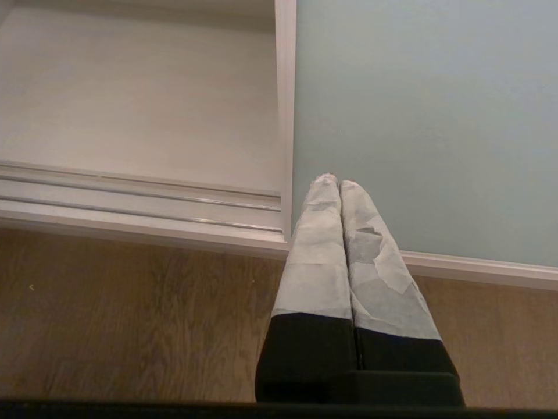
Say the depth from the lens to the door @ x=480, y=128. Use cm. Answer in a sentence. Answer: The z-distance from the camera to the door @ x=480, y=128 is 35.7 centimeters.
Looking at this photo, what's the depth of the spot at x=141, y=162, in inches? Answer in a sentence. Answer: The spot at x=141, y=162 sits 28.5 inches from the camera.
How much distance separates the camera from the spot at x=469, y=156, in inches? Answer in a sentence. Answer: The spot at x=469, y=156 has a depth from the camera of 15.6 inches.
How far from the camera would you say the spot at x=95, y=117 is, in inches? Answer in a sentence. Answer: Along the camera's viewing axis, the spot at x=95, y=117 is 30.2 inches out.
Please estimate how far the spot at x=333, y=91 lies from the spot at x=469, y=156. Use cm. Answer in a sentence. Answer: The distance of the spot at x=333, y=91 from the spot at x=469, y=156 is about 17.7 centimeters.
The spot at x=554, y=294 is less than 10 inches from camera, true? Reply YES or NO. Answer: NO
